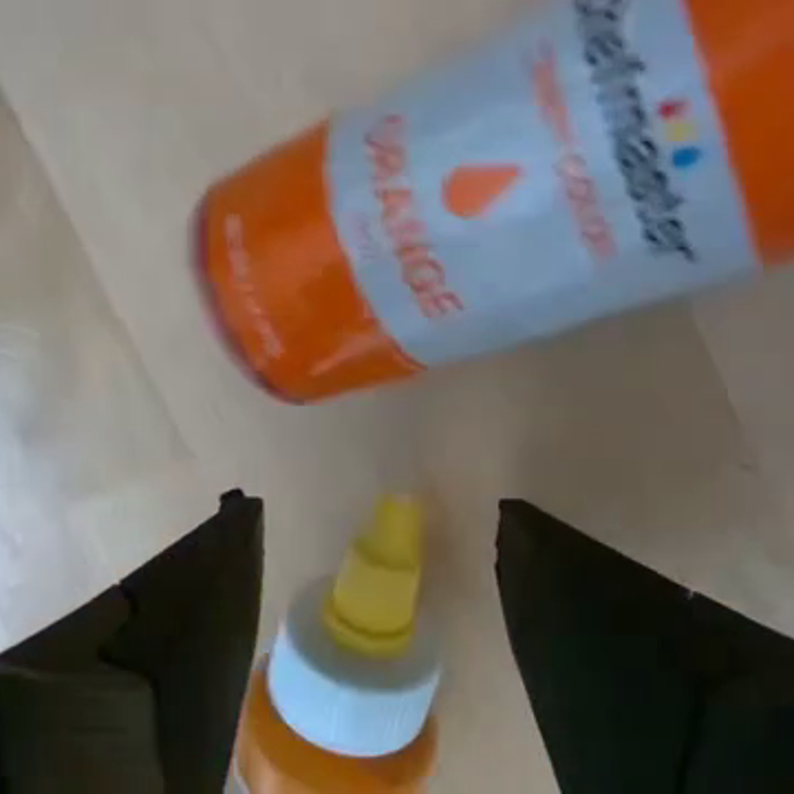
What vertical offset, in the gripper frame, lies between the small yellow-tipped bottle at <345, 660> and the gripper's approach axis? Measure in centimetres.

You need 1.8 cm down.

Should you shift left or right to be lined up with the orange bottle at <567, 188>?

Right!

Estimate how far from the lens the orange bottle at <567, 188> is. Measure in centimetres.

About 6.7 cm from the camera.

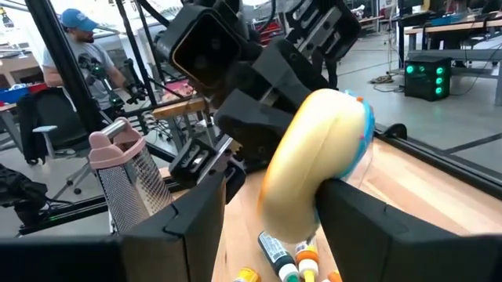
What vertical offset, in the gripper frame, lies between the donut at <314, 160> and the gripper's approach axis? Measure in centimetres.

You need 1.4 cm up.

Should you shift left or right to be lined up with the donut at <314, 160>?

Right!

Estimate how far from the lens the donut at <314, 160> is. Measure in centimetres.

About 9.7 cm from the camera.

